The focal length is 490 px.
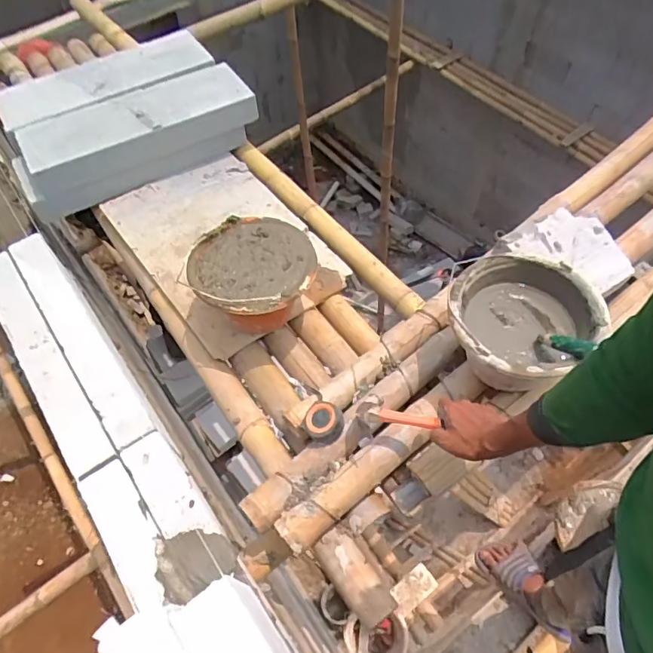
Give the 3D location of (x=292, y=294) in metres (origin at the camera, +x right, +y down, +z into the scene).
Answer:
(-0.066, -0.062, 0.950)

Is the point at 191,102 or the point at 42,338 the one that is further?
the point at 191,102

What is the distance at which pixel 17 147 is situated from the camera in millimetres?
1187

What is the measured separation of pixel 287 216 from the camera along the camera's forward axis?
1.27 metres

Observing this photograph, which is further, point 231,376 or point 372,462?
point 231,376

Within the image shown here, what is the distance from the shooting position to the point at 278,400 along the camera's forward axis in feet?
3.34

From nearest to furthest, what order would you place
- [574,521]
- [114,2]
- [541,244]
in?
[541,244], [574,521], [114,2]

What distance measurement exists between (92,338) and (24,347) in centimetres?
12.3

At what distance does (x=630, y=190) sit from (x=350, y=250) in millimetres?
670

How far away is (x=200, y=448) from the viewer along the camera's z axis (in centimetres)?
253.8

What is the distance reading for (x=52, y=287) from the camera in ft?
3.63

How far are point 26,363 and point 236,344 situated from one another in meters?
0.40

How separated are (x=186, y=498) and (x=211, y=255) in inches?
18.40

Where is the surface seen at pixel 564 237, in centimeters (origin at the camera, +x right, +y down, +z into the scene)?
(47.5, -17.8, 98.3)

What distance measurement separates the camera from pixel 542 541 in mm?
1388

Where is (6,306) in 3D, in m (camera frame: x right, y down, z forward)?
(-0.657, -0.041, 1.012)

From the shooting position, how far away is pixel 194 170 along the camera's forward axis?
1393 millimetres

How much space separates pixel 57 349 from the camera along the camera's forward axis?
95.6 cm

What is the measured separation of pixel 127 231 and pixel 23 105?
18.83 inches

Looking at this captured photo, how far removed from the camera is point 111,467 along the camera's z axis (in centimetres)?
83.6

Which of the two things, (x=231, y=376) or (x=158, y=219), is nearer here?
(x=231, y=376)

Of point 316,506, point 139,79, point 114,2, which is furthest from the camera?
point 114,2

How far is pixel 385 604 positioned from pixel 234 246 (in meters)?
0.72
